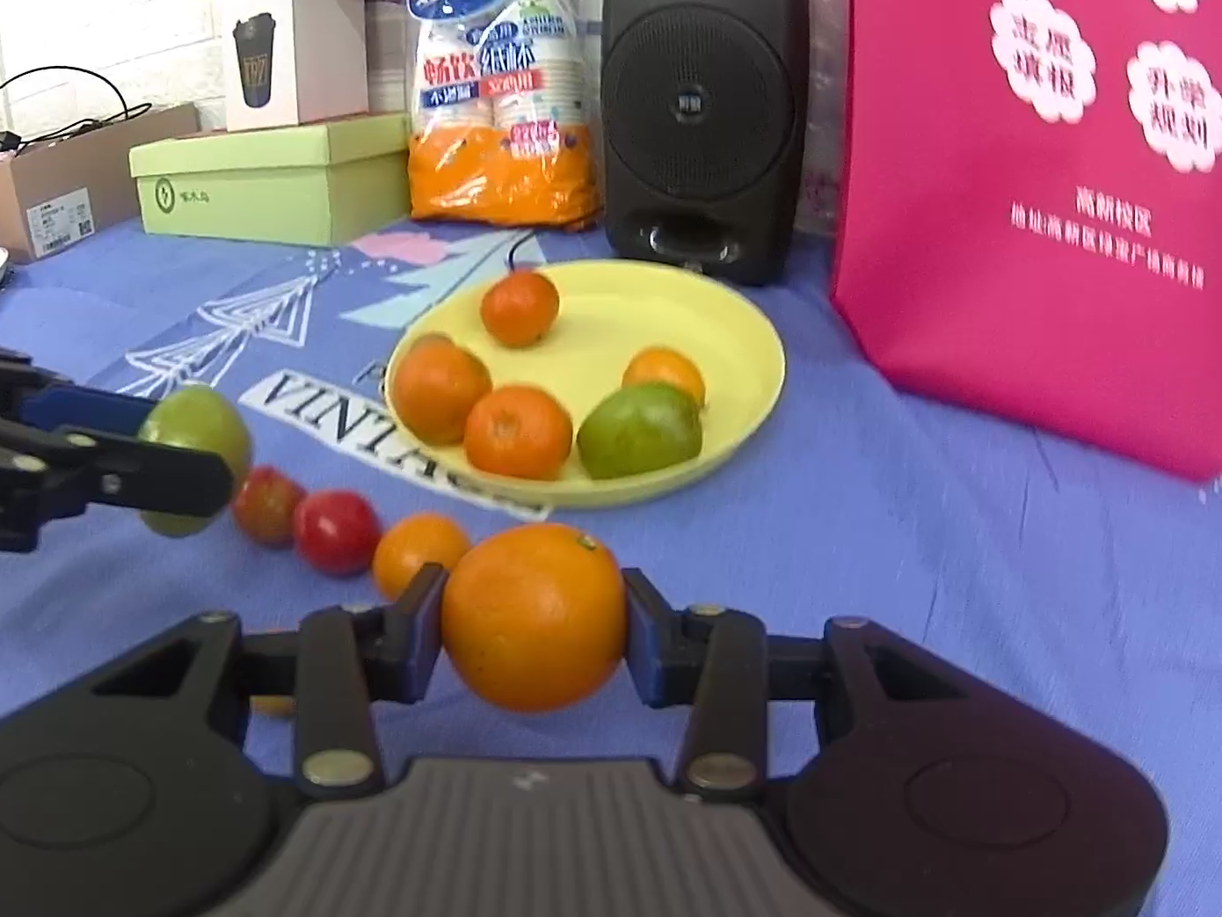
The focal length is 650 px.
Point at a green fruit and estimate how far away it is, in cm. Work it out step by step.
Pixel: (641, 425)
Edges: (577, 441), (699, 416)
Apparent size = √((699 - 577)² + (441 - 416)²) = 125 px
Physical size ≈ 4.6 cm
Distance from the camera = focal length × physical size / apparent size = 650 × 4.6 / 125 = 23.9 cm
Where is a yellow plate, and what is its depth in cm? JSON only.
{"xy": [616, 307], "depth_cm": 36.0}
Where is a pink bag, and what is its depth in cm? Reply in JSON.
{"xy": [1031, 236], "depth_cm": 23.6}
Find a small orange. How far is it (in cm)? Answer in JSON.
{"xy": [533, 604], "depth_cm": 11.4}
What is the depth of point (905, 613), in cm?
18.9
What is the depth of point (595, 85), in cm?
46.4
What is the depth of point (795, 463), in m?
0.251
